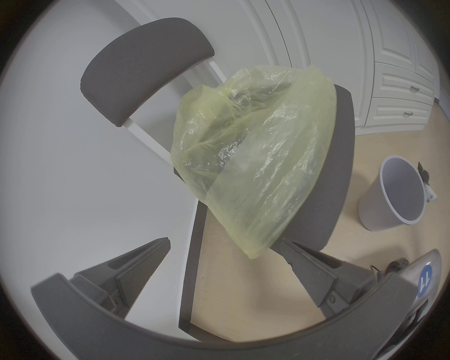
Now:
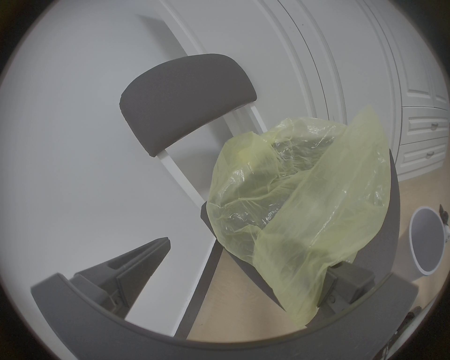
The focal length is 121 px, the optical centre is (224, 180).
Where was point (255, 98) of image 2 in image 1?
[213, 54]
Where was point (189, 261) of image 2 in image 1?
[178, 220]
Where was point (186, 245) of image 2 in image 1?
[172, 206]
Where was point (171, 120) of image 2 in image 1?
[130, 89]
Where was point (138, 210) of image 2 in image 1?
[120, 183]
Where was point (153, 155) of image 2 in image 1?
[119, 125]
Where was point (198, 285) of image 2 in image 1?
[192, 241]
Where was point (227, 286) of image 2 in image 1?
[217, 237]
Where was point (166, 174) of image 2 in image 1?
[138, 143]
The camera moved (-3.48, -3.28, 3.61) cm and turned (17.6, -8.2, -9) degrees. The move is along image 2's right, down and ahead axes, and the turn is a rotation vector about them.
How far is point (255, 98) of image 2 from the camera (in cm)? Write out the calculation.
Same point in image 1: (213, 54)
Lens distortion: too large to triangulate
Depth by eye ≈ 36.7 cm
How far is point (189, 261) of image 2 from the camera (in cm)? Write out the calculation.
Same point in image 1: (178, 220)
Lens distortion: too large to triangulate
Depth by eye ≈ 46.8 cm
